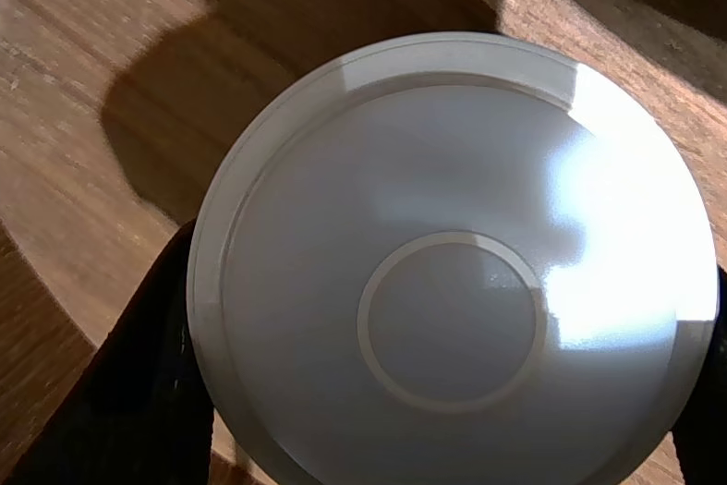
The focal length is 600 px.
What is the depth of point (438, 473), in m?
0.08
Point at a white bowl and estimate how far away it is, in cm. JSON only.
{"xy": [454, 294], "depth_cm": 7.5}
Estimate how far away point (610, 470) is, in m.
0.08
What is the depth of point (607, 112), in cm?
7.2
